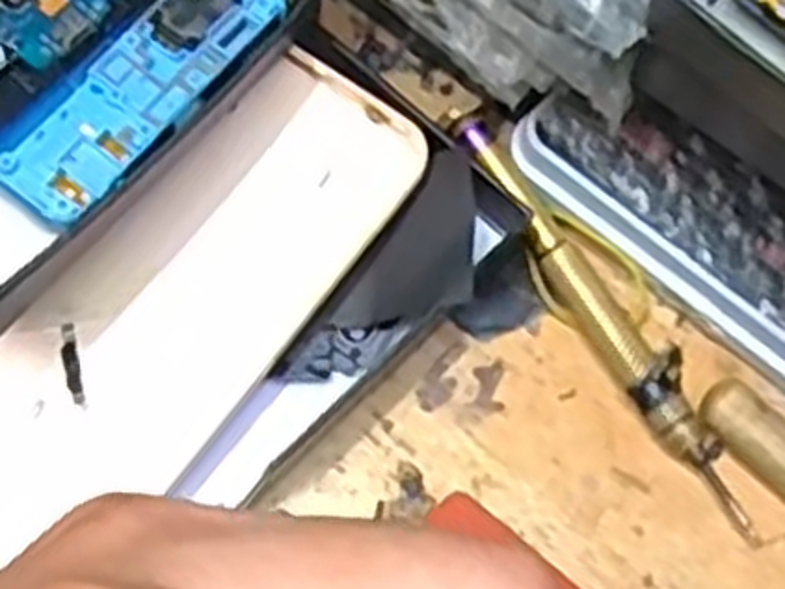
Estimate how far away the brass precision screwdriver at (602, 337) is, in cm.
27.0
